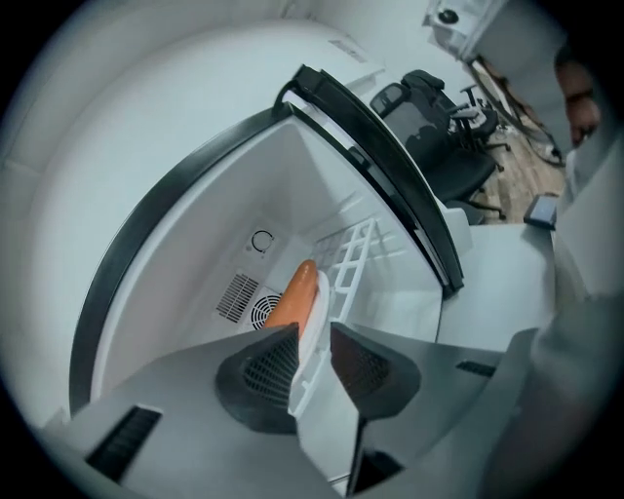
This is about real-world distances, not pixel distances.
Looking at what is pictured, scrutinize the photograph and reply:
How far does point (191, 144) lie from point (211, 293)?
1.724ft

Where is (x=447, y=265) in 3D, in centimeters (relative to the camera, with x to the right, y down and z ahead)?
(25.6, 3.1, 22.4)

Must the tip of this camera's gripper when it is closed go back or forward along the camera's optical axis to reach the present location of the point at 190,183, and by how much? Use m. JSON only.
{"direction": "back", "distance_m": 0.042}

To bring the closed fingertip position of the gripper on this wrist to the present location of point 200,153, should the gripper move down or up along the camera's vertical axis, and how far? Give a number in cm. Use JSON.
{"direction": "up", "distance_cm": 11.7}

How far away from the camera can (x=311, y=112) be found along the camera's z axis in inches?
5.00

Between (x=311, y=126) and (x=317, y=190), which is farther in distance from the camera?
(x=317, y=190)

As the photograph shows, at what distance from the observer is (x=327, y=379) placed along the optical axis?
29.6cm

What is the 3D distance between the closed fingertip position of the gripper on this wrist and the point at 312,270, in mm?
79

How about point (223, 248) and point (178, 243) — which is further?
point (223, 248)

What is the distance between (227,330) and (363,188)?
1.026 ft

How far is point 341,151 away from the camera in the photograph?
0.15m

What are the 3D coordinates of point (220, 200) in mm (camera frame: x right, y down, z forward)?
(-74, -40, 104)

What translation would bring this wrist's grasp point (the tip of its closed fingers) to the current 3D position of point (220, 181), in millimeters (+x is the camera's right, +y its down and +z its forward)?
(-71, -100, -24)

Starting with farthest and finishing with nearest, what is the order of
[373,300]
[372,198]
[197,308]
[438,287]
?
1. [373,300]
2. [438,287]
3. [197,308]
4. [372,198]

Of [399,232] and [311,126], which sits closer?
[311,126]

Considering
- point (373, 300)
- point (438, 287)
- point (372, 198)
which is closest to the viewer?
point (372, 198)

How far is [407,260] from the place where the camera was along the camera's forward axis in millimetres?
232

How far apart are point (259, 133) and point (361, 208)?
14.6 centimetres

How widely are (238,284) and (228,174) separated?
0.703 ft

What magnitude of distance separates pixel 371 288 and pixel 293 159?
37.2 cm

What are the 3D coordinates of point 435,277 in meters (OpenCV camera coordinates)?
(0.252, 0.057, 0.250)

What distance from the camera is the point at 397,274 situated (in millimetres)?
278

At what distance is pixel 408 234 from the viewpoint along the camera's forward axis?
7.72 inches

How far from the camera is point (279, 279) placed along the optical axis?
29.0 centimetres

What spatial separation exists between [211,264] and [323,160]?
0.744 ft

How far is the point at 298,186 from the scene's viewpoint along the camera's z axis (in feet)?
0.64

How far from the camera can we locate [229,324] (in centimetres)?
22.9
